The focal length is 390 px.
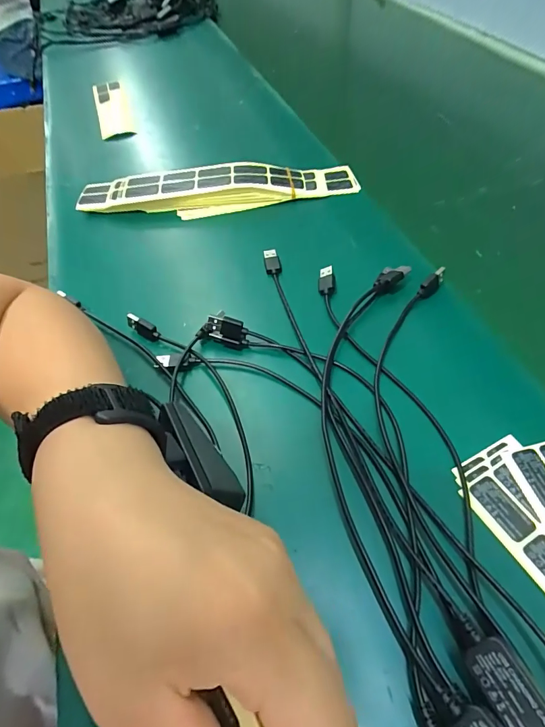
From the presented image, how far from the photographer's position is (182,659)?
0.102 m

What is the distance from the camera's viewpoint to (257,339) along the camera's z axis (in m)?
0.318

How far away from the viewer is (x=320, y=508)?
11.38 inches

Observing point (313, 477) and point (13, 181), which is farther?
point (13, 181)

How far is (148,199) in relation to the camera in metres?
0.428

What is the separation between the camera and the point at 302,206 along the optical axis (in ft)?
1.415

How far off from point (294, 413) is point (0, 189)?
111.1cm

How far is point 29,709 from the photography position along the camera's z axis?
19.0cm

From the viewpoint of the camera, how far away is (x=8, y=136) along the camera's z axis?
0.904m

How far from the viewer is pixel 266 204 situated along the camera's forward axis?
43.6cm

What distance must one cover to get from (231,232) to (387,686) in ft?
1.287

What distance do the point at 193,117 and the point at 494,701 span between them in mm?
890

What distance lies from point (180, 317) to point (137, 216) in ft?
0.398

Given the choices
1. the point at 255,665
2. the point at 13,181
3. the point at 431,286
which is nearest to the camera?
the point at 255,665

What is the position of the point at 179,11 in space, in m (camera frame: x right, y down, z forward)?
(-0.192, -0.730, 0.817)

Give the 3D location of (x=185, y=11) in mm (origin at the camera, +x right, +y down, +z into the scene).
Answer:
(-179, -725, 812)

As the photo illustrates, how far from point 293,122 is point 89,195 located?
1.393ft

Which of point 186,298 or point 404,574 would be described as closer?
point 404,574

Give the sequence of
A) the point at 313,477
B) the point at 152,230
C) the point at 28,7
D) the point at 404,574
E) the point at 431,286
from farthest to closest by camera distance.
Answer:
the point at 28,7 > the point at 152,230 > the point at 431,286 > the point at 313,477 > the point at 404,574

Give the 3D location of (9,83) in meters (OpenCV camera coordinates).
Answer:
(-0.908, -0.967, 1.359)

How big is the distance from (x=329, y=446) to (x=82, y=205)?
378mm

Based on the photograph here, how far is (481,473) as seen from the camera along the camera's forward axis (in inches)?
10.00

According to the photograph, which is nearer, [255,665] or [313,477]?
[255,665]
